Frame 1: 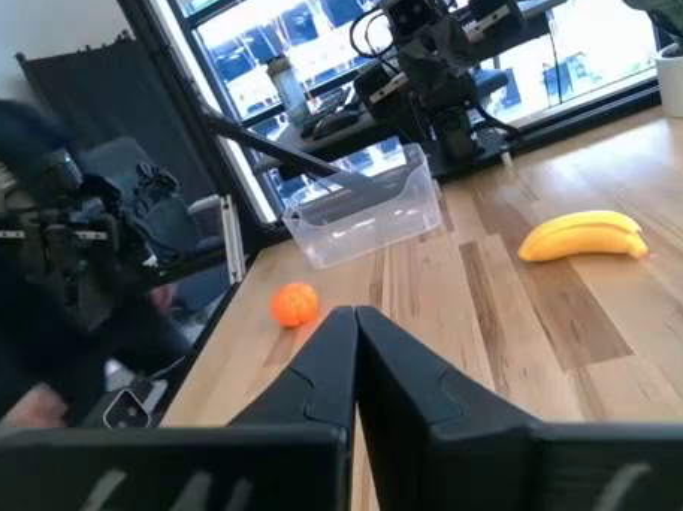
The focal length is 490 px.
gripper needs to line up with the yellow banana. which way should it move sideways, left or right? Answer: right
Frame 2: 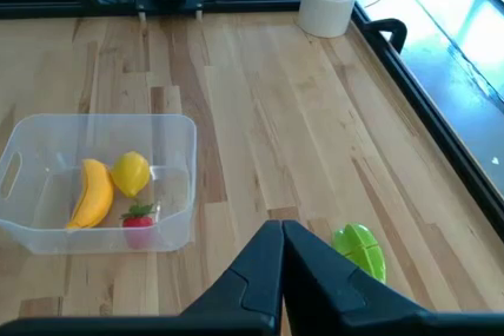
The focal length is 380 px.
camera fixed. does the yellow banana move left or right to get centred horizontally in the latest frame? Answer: right
